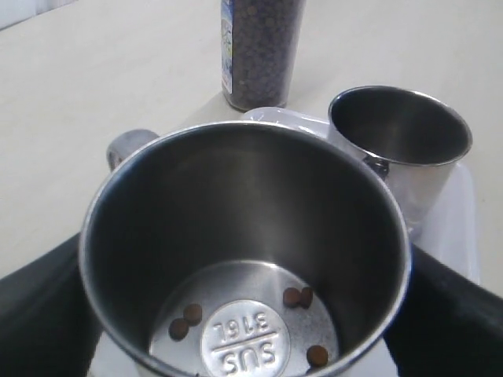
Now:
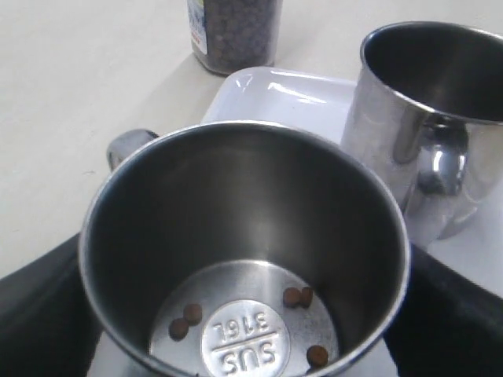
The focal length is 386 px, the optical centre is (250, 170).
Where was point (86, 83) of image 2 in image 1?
[138, 109]
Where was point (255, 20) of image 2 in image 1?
[270, 71]
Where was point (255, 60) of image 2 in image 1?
[269, 101]
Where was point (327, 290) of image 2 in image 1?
moved
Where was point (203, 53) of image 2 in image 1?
[229, 92]
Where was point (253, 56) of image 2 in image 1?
[268, 98]
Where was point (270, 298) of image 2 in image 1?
moved
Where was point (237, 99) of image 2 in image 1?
hidden
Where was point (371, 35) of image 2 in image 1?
[338, 96]
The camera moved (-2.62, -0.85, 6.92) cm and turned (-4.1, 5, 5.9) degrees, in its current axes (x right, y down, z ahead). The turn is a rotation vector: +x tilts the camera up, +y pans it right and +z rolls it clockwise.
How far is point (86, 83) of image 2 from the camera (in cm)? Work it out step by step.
Match in image 1: (138, 109)
Lens distortion: small
Without the rotation = (138, 109) rotated by (4.1, -5, -5.9) degrees = (91, 92)
Parallax in y = 92 − 83 = 9 px, too small to triangulate
Depth by eye ≈ 26.7 cm
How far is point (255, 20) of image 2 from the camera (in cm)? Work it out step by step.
Match in image 1: (270, 71)
Lens distortion: small
Without the rotation = (270, 71) rotated by (4.1, -5, -5.9) degrees = (224, 41)
Parallax in x = 224 − 255 = -31 px
Pixels from centre = 224 − 250 = -26 px
Depth = (focal length × move right − pixels from centre × move ahead) ÷ parallax = (386 × (-2.62) − (-26) × 6.92) ÷ (-31) = (-1011.32 − (-179.92)) ÷ (-31) = -831.4 ÷ (-31) = 26.8 cm
